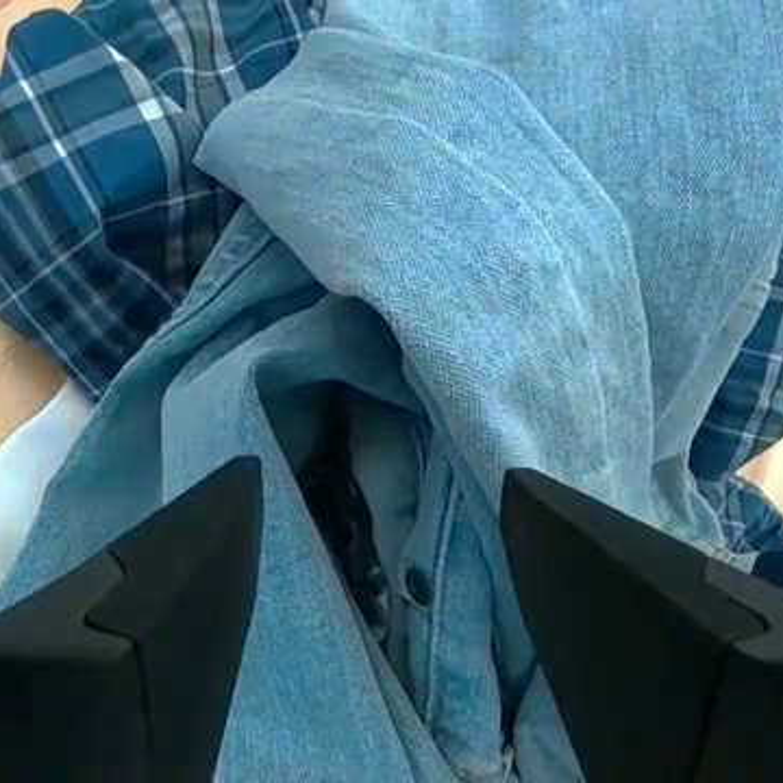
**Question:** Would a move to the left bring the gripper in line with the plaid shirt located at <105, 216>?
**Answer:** yes

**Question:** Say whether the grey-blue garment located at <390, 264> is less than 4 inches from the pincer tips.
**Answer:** yes

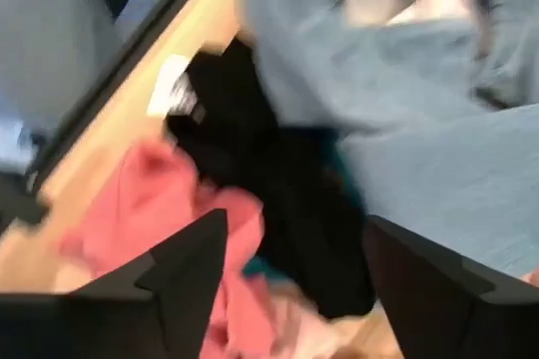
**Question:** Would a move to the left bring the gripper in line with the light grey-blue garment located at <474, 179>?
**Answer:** no

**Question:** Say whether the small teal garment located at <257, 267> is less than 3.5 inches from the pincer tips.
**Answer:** no

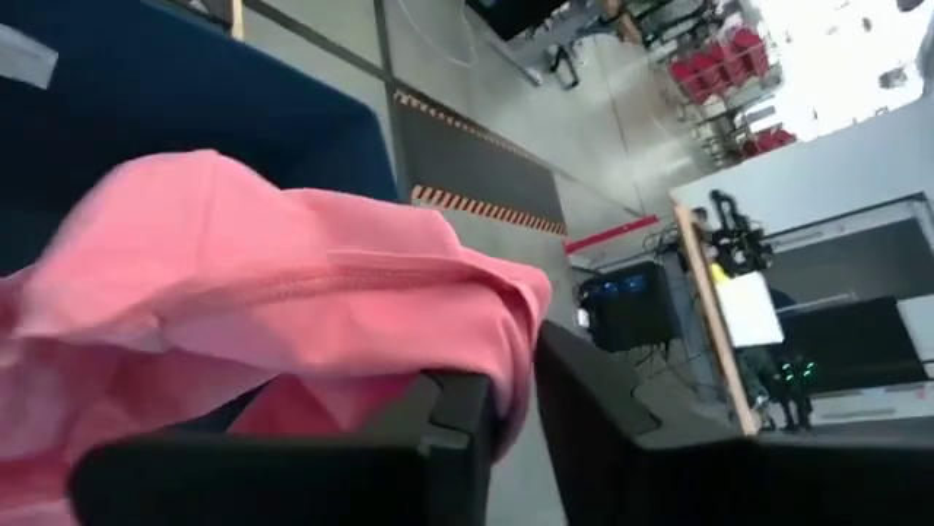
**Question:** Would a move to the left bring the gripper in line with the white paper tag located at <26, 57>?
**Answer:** yes

